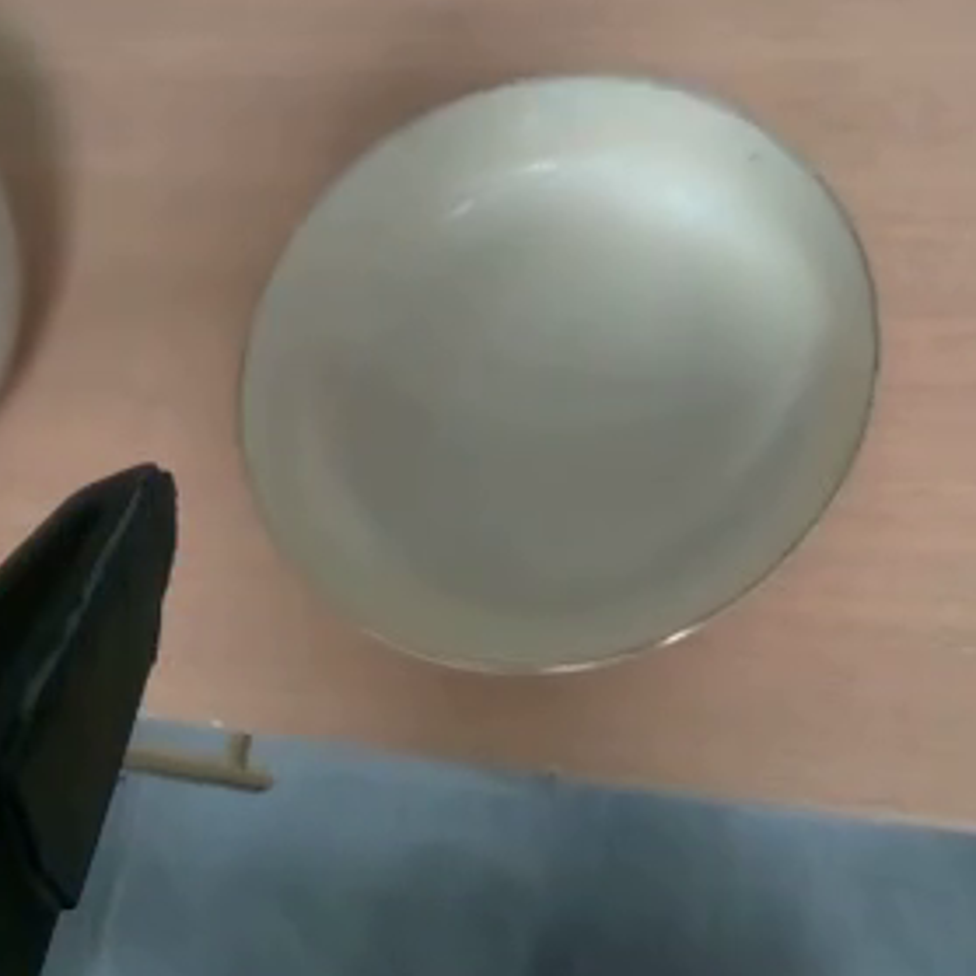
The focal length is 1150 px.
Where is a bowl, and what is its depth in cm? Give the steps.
Pixel: (564, 348)
Edge pixels: (328, 601), (781, 149)
Apparent span = sqrt((781 - 328)^2 + (601 - 149)^2) = 640 px
Real span ≈ 14.4 cm
Distance from the camera = focal length * real span / apparent span = 1150 * 14.4 / 640 = 25.9 cm
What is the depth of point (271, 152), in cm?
29.8
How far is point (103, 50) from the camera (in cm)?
32.7
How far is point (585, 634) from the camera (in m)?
0.227
